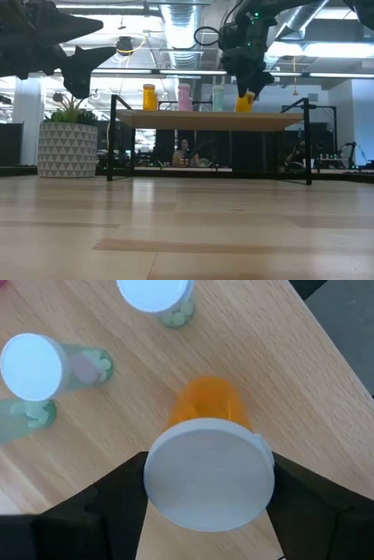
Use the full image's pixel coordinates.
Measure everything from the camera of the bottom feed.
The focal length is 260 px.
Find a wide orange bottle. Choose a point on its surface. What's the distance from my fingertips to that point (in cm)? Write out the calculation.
Where the fingertips would meet: pixel (204, 461), depth ≈ 10.9 cm
Wide orange bottle: pixel (206, 444), depth ≈ 8.4 cm
Ahead = object depth - fingertip depth = 8.4 - 10.9 = -2.5 cm
Right of the fingertips ≈ -0.2 cm
Down from the fingertips ≈ -1.0 cm
Distance = sqrt(ahead^2 + right^2 + down^2) = sqrt((-2.5)^2 + (-0.2)^2 + (-1.0)^2) = 2.7 cm
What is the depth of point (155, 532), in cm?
18.3
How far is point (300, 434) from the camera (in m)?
0.16
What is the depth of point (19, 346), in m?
0.10
